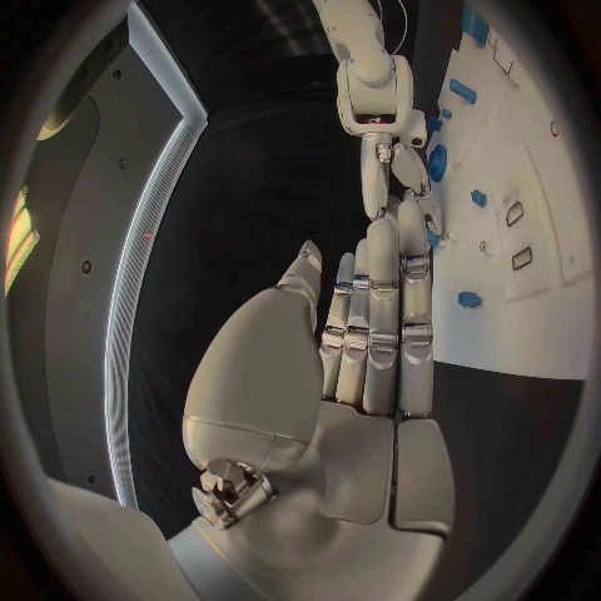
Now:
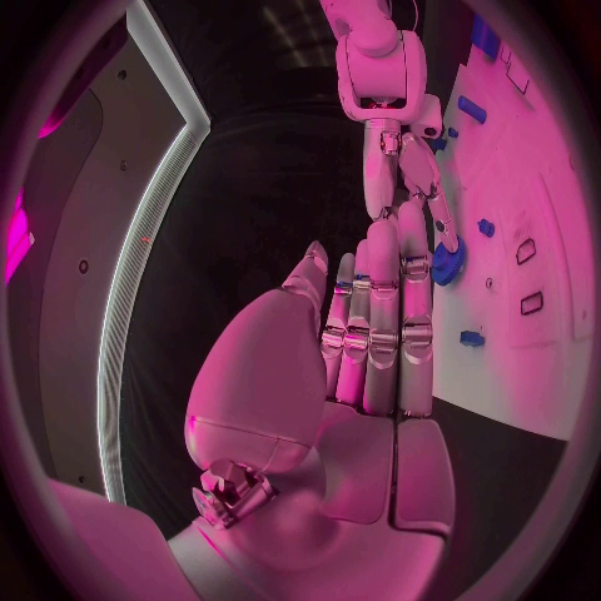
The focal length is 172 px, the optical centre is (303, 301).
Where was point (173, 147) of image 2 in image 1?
[170, 142]
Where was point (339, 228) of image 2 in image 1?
[339, 212]
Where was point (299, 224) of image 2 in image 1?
[300, 210]
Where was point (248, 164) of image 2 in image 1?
[247, 155]
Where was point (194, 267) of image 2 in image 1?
[196, 258]
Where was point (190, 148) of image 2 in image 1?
[188, 142]
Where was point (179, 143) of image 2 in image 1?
[176, 138]
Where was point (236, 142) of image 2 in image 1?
[233, 134]
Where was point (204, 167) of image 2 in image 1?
[203, 160]
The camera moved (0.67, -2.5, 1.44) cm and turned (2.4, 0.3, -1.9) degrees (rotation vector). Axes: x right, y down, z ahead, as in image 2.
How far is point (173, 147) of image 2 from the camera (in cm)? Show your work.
In image 1: (170, 142)
Lens distortion: too large to triangulate
Estimated depth ≈ 93.2 cm
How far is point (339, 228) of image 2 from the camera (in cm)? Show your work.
In image 1: (339, 212)
Lens distortion: too large to triangulate
Estimated depth ≈ 72.3 cm
